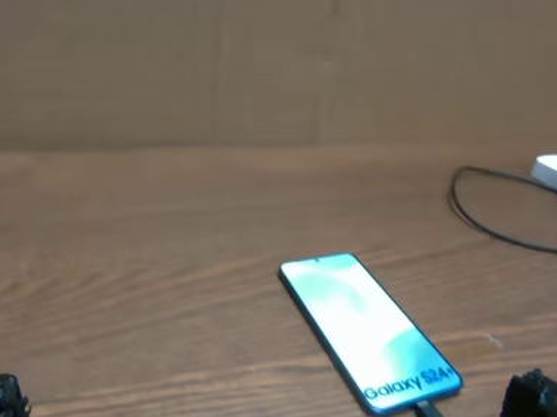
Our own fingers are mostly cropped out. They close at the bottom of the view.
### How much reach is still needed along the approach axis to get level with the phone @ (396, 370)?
17.9 cm

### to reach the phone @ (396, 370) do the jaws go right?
yes

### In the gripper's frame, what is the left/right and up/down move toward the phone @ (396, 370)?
right 9.6 cm and down 15.4 cm

